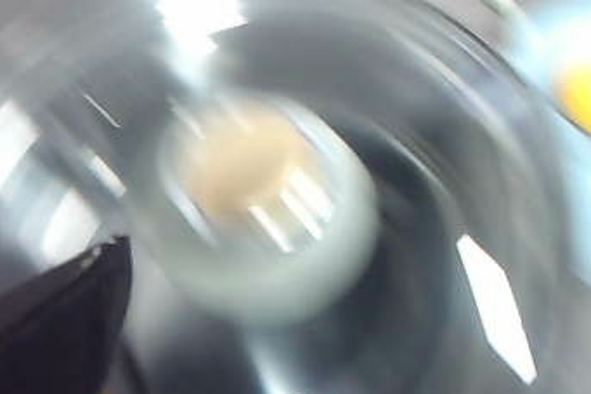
How far apart sideways are the gripper tips and the lid at [326, 170], and in what direction?
(1) left by 2.3 cm (2) right by 2.3 cm
1
How far in front of the tool tip does the lid at [326, 170] sit along the gripper's axis, ignoring sideways offset?
(1) 5.1 cm (2) 10.5 cm
2
